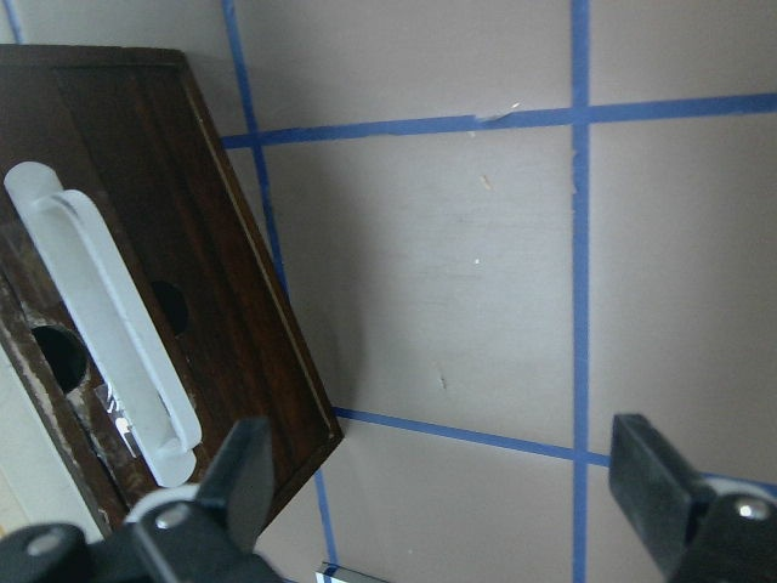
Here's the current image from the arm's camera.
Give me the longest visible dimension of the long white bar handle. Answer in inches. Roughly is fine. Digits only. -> 8
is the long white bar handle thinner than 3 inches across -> Yes.
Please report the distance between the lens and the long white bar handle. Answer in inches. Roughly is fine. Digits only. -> 12
